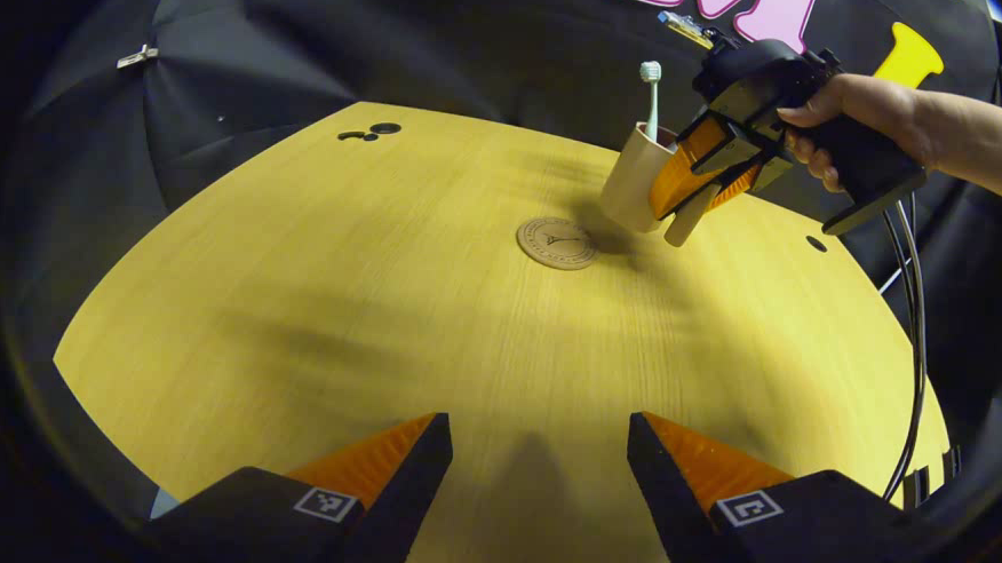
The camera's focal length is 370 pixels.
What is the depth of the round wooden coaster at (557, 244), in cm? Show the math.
Real size ~ 8.9 cm
Edge pixels: (516, 234), (597, 252)
Size in pixels = sqrt((597 - 516)**2 + (252 - 234)**2) = 83 px
Depth = focal length * real size / size in pixels = 370 * 8.9 / 83 = 39.7 cm
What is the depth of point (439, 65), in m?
0.531
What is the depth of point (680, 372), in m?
0.280
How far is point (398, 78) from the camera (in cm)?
54.7
